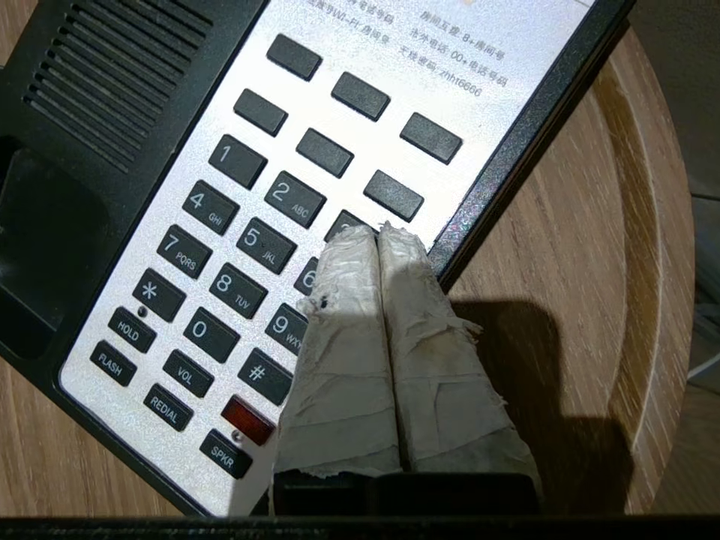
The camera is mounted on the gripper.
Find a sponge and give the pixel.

No sponge visible

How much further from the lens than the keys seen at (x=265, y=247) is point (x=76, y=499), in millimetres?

39 millimetres

